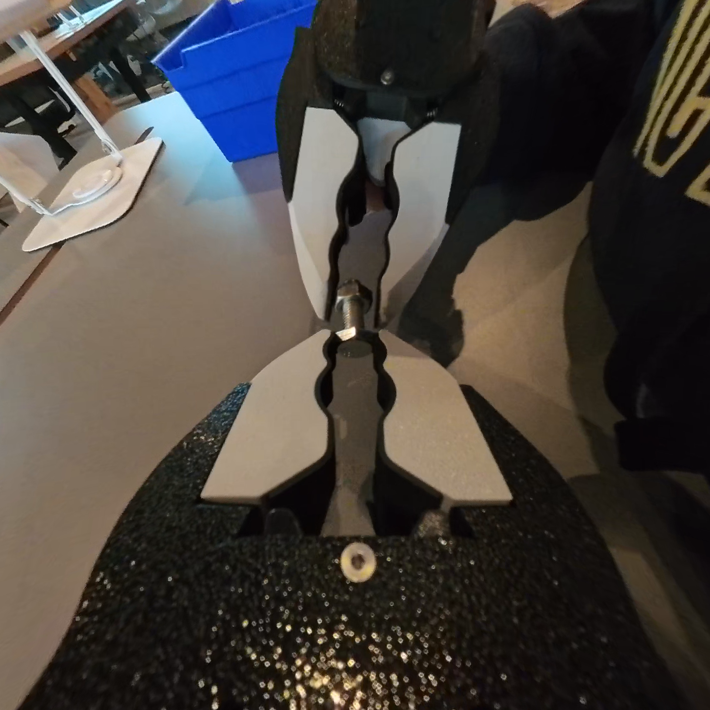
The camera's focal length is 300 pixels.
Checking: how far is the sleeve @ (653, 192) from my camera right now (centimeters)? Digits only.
11.2
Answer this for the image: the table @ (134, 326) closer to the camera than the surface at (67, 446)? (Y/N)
N.
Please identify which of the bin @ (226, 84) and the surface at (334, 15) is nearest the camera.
surface at (334, 15)
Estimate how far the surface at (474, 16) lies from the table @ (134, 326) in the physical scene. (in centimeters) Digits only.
29.7
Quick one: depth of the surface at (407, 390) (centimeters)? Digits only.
9.3
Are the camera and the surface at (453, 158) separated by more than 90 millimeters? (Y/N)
Y.
